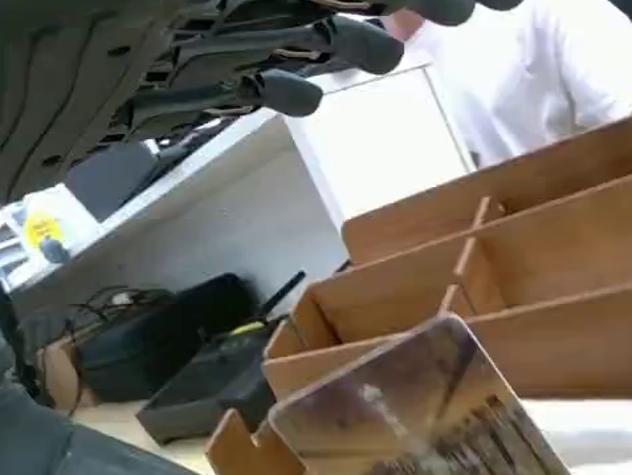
Could you estimate how far point <443, 364> is from the camera (mm)? No need to be exact. Answer: 112 millimeters.
Is there a picture card in this image? Yes or no? Answer: Yes.
Where along the depth axis is point <588, 446>, counting from the camera (mm)? No need to be exact. Answer: 138 millimeters.
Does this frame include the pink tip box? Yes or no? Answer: No.
